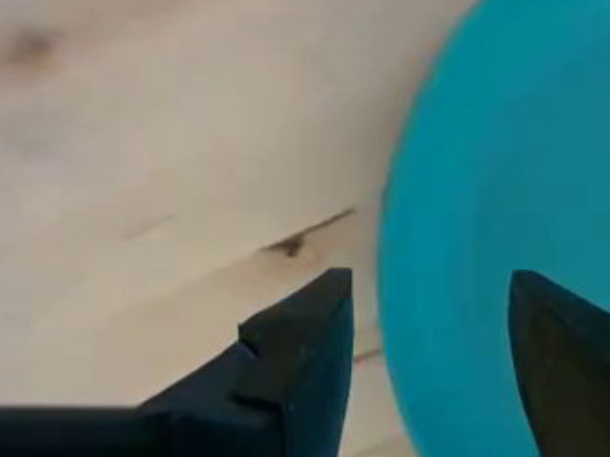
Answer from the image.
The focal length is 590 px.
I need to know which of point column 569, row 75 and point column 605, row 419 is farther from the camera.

Point column 569, row 75.

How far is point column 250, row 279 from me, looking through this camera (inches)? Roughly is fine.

Approx. 9 inches.

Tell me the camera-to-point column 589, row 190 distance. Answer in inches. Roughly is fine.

Approx. 8 inches.

